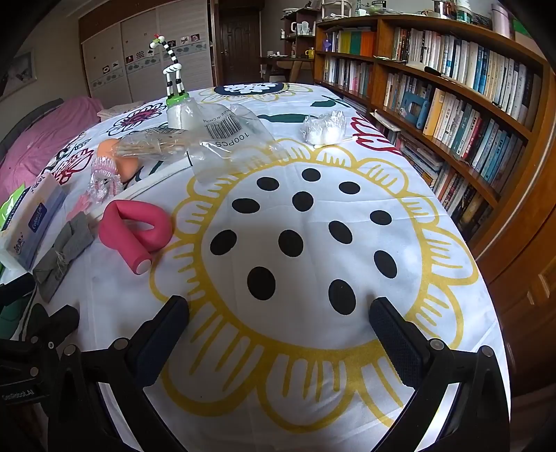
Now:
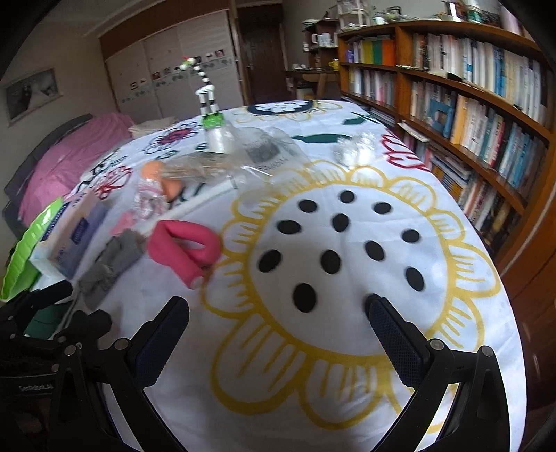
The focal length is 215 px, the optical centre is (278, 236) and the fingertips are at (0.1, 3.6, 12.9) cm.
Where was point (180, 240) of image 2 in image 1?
[130, 222]
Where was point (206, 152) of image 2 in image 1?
[164, 128]
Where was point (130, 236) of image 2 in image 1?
[83, 219]
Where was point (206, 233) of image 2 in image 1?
[157, 213]
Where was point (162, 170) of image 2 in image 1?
[118, 148]
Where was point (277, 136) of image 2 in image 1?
[240, 112]
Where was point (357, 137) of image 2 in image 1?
[326, 116]
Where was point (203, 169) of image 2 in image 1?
[160, 146]
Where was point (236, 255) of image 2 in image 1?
[188, 236]
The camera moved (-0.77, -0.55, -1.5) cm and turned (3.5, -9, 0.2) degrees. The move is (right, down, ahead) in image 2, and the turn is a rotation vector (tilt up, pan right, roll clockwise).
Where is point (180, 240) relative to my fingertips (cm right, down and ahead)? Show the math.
Match in image 1: (130, 222)
Lens distortion: too large to triangulate
Depth ≈ 17.7 cm
Right of the camera ≈ -8.7 cm
Down from the camera ≈ 0.4 cm
Offset = (right, down, depth) − fingertips = (-8.7, 0.4, 17.7) − (0.1, 3.6, 12.9) = (-8.8, -3.2, 4.8) cm
If I closed now, would that point be between the fingertips? no
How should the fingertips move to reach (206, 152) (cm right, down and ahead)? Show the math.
Match in image 1: (164, 128)
Lens distortion: too large to triangulate
Depth ≈ 20.2 cm
Right of the camera ≈ -7.4 cm
Down from the camera ≈ -8.6 cm
Offset = (right, down, depth) − fingertips = (-7.4, -8.6, 20.2) − (0.1, 3.6, 12.9) = (-7.5, -12.2, 7.3) cm
If I closed now, would that point be between the fingertips? no
